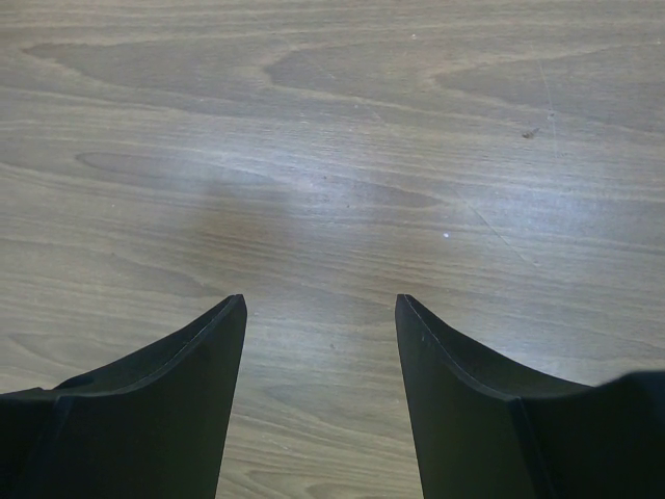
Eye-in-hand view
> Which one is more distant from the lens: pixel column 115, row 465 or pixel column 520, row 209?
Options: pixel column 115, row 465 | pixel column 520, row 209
pixel column 520, row 209
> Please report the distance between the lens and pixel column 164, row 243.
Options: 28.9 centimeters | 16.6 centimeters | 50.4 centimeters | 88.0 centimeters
28.9 centimeters
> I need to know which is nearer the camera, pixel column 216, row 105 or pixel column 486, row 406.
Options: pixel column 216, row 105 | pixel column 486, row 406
pixel column 486, row 406
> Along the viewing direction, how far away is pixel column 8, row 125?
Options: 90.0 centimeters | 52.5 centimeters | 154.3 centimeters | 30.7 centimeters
30.7 centimeters
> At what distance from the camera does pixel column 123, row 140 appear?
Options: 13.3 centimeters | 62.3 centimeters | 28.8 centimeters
28.8 centimeters
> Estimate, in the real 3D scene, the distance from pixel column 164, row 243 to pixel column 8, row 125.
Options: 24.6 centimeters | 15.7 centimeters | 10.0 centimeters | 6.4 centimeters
15.7 centimeters
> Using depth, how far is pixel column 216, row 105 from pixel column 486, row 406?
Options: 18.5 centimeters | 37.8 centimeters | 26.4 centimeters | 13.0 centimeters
26.4 centimeters
